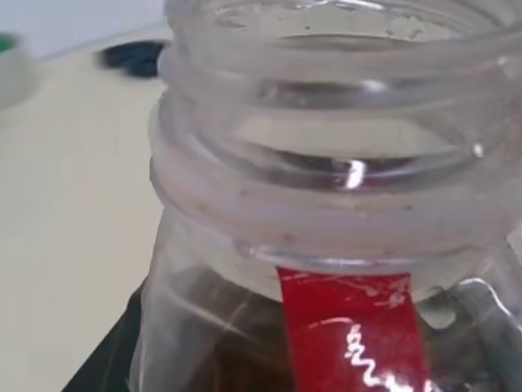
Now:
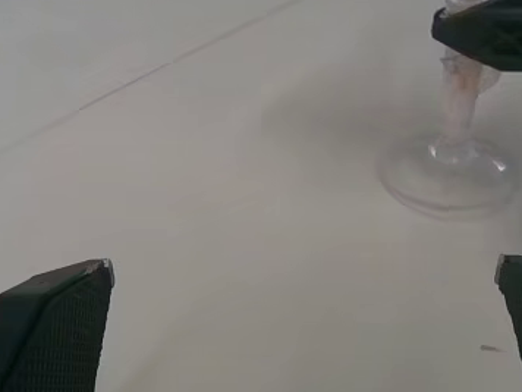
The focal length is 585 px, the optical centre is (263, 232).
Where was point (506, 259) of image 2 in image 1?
on the gripper
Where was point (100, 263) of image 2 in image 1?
on the gripper
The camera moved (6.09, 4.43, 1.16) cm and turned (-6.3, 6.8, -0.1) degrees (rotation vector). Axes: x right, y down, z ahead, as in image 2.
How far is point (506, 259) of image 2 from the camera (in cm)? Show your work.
Same point in image 1: it moves with the camera, so can't triangulate
Depth by eye ≈ 10.4 cm
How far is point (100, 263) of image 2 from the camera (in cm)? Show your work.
Same point in image 1: it moves with the camera, so can't triangulate
Depth by eye ≈ 10.0 cm
